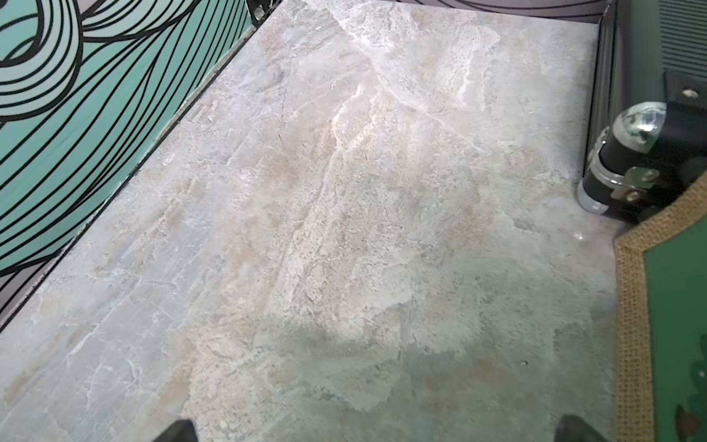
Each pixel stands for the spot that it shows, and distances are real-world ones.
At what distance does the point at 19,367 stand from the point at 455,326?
211mm

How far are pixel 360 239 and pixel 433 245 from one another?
0.135 feet

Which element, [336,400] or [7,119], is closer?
[336,400]

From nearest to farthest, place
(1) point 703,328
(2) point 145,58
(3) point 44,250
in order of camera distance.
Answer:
(1) point 703,328 < (3) point 44,250 < (2) point 145,58

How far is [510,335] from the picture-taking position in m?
0.167

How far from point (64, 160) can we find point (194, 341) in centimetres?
18.4

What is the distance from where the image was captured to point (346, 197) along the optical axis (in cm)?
22.2

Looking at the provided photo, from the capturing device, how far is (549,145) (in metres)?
0.233

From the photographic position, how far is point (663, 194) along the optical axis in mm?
166

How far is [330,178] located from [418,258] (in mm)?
77

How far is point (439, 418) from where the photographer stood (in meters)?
0.151

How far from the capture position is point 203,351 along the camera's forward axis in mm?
177

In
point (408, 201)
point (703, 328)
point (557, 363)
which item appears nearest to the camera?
point (703, 328)

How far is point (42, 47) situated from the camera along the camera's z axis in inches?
9.65

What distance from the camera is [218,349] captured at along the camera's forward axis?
0.177 meters

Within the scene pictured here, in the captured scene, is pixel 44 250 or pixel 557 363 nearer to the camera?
pixel 557 363

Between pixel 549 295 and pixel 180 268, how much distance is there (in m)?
0.198

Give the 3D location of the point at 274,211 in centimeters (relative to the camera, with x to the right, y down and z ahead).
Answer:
(-4.8, -0.5, 22.1)

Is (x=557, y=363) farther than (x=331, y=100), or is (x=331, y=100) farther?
(x=331, y=100)

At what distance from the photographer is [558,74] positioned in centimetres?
27.4

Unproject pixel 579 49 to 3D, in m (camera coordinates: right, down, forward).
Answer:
(0.190, -0.135, 0.290)

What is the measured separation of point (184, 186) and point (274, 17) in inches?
8.07

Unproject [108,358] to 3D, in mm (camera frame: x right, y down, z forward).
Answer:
(-118, 62, 179)
